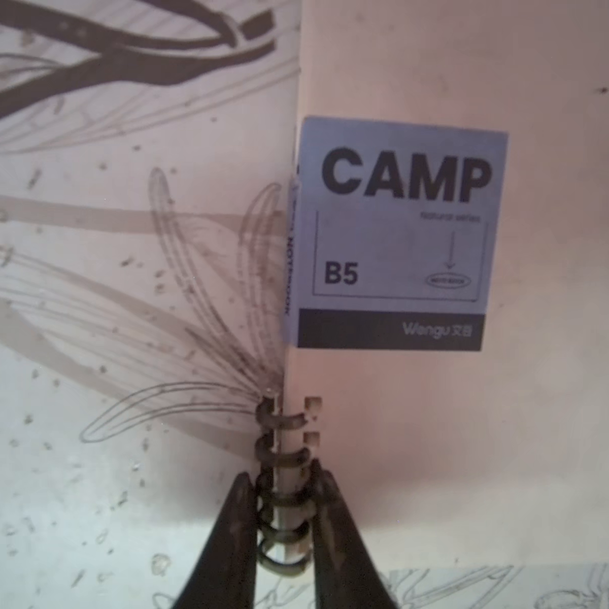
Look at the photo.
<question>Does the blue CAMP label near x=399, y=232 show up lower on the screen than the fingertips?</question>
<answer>no</answer>
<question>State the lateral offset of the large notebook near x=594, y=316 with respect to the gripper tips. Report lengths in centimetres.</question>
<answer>right 9.2</answer>
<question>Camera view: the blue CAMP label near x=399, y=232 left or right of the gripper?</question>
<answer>right</answer>
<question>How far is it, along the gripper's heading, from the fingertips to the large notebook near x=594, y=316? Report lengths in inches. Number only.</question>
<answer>1.1</answer>
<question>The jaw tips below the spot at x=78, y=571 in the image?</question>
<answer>no</answer>
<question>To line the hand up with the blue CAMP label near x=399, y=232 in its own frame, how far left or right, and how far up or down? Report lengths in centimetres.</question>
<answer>right 3.1; up 6.1</answer>
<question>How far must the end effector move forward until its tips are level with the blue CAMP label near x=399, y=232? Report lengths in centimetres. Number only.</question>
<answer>2.9</answer>
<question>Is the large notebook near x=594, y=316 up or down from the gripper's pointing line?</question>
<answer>up</answer>
